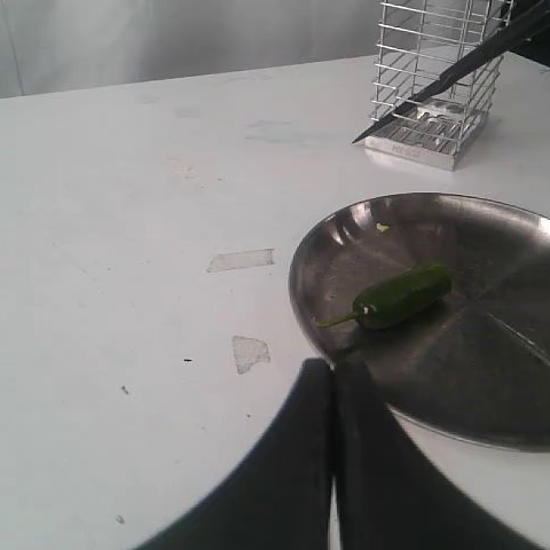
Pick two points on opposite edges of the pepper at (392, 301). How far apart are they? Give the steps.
True span: about 8.4 cm
Edge pixels: (335, 326), (449, 278)
Apparent span = sqrt((449 - 335)^2 + (326 - 278)^2) = 124 px
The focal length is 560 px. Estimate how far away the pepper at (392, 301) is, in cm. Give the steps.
Depth = focal length * true span / apparent span = 560 * 8.4 / 124 = 37.9 cm
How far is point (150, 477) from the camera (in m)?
0.268
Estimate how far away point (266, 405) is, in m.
0.307
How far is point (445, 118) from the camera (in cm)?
67.7
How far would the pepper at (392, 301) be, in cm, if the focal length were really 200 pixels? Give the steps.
Depth = focal length * true span / apparent span = 200 * 8.4 / 124 = 13.5 cm
